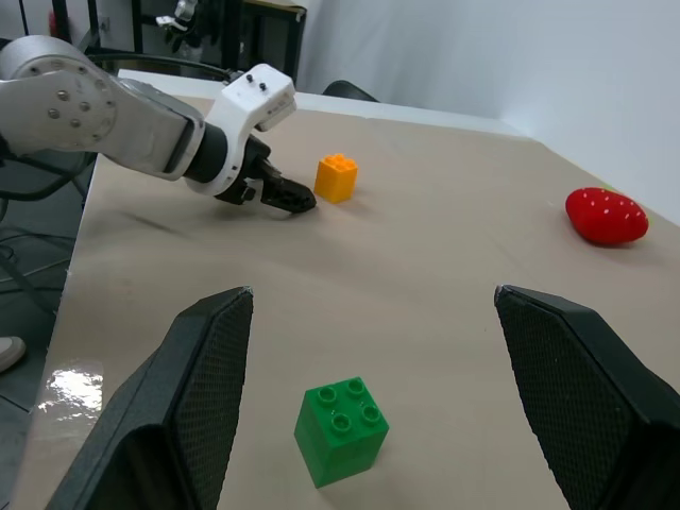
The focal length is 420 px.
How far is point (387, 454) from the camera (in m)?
0.219
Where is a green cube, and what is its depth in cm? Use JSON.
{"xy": [341, 429], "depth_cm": 18.0}
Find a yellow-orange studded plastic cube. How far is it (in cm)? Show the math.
Location: (336, 174)
Edge pixels: (331, 202), (340, 154)
Span in the image = √((340 − 331)² + (202 − 154)²) = 49 px
True span ≈ 4.9 cm
Distance from the camera = focal length × true span / span in the image = 420 × 4.9 / 49 = 42.0 cm
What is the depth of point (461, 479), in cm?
21.5
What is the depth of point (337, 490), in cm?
19.9
